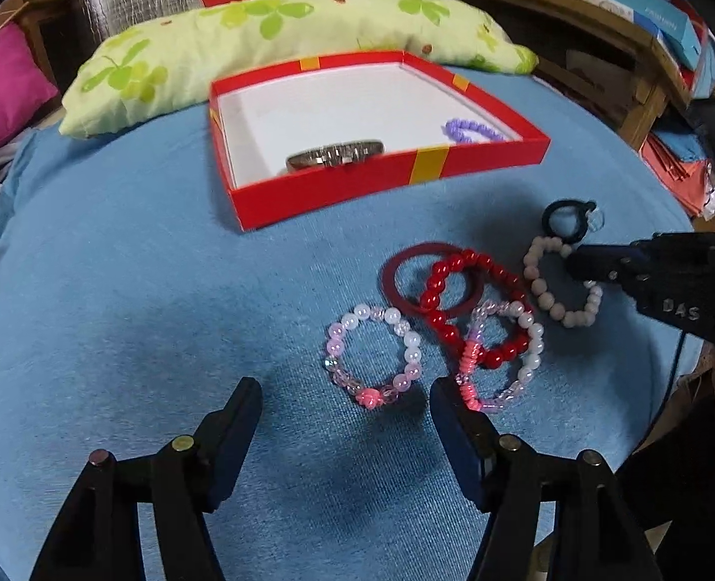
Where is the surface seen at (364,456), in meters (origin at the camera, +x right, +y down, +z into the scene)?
(0.004, 0.071, 0.117)

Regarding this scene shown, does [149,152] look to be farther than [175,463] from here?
Yes

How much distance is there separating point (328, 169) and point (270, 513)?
6.90 inches

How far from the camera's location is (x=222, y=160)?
0.177 meters

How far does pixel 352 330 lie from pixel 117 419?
0.136 metres

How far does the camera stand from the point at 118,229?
182 millimetres

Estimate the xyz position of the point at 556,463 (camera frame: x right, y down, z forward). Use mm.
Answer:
(59, 49, 64)

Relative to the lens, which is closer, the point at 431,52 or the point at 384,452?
the point at 384,452

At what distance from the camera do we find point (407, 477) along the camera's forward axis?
0.114m

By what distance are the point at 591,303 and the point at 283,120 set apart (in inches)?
11.34

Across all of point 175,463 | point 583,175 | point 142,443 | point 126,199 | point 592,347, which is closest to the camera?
point 175,463

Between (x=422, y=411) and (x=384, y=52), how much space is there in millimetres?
434

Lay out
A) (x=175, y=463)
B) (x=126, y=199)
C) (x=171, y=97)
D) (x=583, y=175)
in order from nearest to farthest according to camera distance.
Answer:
(x=175, y=463) < (x=126, y=199) < (x=583, y=175) < (x=171, y=97)

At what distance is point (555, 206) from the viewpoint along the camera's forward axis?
0.606 feet

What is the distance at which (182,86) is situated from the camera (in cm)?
26.9

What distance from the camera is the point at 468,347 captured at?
0.432ft

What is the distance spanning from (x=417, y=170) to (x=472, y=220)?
48mm

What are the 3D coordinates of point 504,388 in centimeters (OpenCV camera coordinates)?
(7.3, 4.7, 13.2)

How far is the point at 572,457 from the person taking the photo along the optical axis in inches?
4.47

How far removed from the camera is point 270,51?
0.294 metres

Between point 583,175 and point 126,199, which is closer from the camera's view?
point 126,199

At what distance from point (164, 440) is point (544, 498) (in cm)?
15.5

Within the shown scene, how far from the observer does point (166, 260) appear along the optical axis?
164mm
